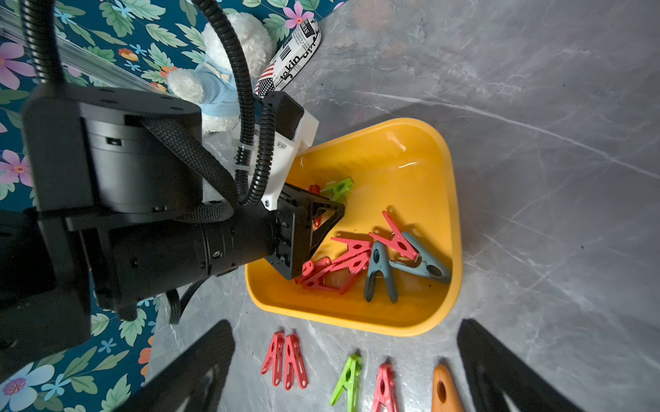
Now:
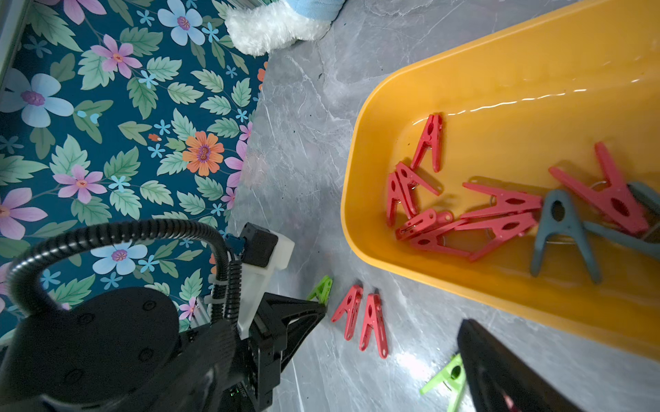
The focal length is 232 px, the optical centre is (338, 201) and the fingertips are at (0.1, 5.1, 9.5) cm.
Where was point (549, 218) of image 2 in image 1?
[372, 261]
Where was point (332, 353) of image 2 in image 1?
[266, 405]
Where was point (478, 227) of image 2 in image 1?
[341, 267]
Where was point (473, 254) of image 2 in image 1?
[340, 287]
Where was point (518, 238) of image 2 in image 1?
[362, 270]
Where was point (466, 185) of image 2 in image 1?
[333, 238]
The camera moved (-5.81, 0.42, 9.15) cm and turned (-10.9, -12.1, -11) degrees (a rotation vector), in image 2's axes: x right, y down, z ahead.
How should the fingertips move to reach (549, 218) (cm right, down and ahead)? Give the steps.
Match in image 1: (372, 261)
Lens distortion: small
Without the rotation = (372, 261) rotated by (10.9, 12.1, 11) degrees = (414, 228)
Shift in x = 414 - 549 = -135 px
Pixels from centre = 414 - 338 = 76 px
Depth = (focal length * move right - pixels from centre * move ahead) / shift = (232 * (-5.81) - 76 * 9.15) / (-135) = (-1347.92 - 695.4) / (-135) = -2043.32 / (-135) = 15.1 cm
Right of the camera = (x - centre x) * depth / focal length = (549 - 338) * 15.1 / 232 = 13.7 cm
Down from the camera = (y - centre y) * depth / focal length = (218 - 201) * 15.1 / 232 = 1.1 cm
From the fingertips = (right, down, depth) - fingertips = (13.7, 1.1, 15.1) - (0.1, 5.1, 9.5) = (13.6, -4.0, 5.6) cm
Is that point where the fingertips would close? no
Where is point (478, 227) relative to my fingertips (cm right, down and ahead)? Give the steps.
Match in image 1: (341, 267)
Lens distortion: small
Without the rotation = (341, 267) rotated by (10.9, 12.1, 11) degrees = (381, 226)
Shift in x = 381 - 478 = -97 px
Pixels from centre = 381 - 338 = 43 px
Depth = (focal length * move right - pixels from centre * move ahead) / shift = (232 * (-5.81) - 43 * 9.15) / (-97) = (-1347.92 - 393.45) / (-97) = -1741.37 / (-97) = 18.0 cm
Right of the camera = (x - centre x) * depth / focal length = (478 - 338) * 18.0 / 232 = 10.9 cm
Down from the camera = (y - centre y) * depth / focal length = (227 - 201) * 18.0 / 232 = 2.0 cm
From the fingertips = (right, down, depth) - fingertips = (10.9, 2.0, 18.0) - (0.1, 5.1, 9.5) = (10.8, -3.1, 8.5) cm
Is that point where the fingertips would close? no
